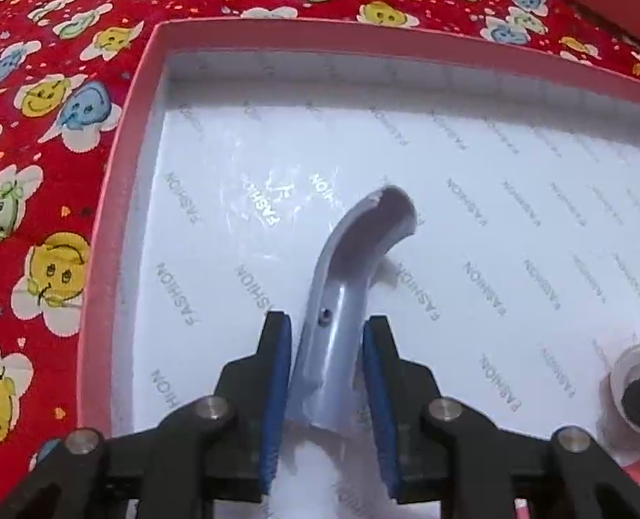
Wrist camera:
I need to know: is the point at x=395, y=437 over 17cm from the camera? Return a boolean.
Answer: False
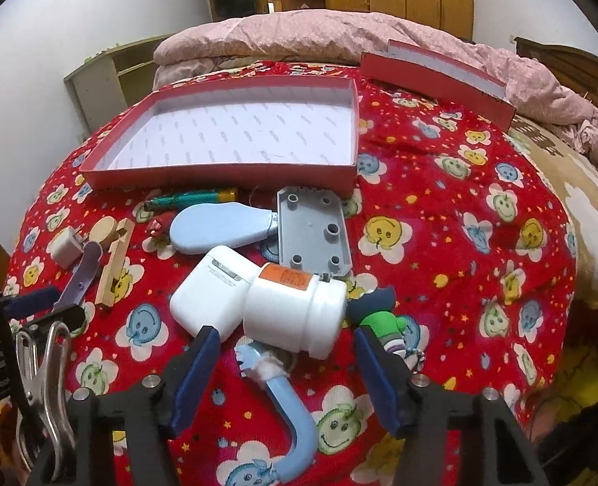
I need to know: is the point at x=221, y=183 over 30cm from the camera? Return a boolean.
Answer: False
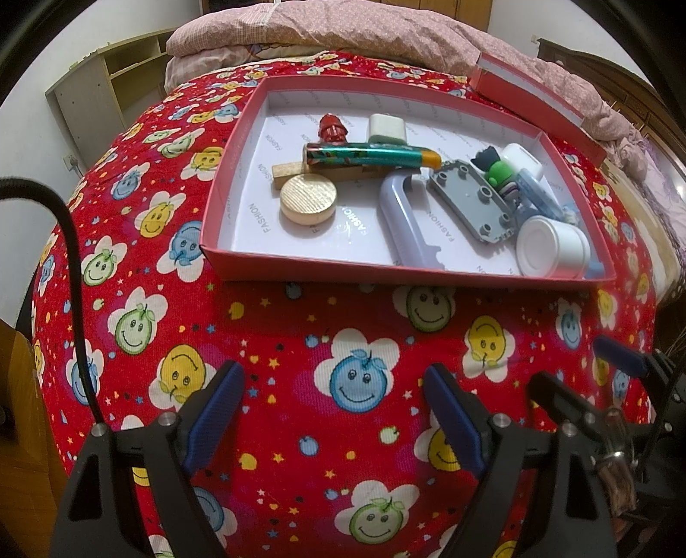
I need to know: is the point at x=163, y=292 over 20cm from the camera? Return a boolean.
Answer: False
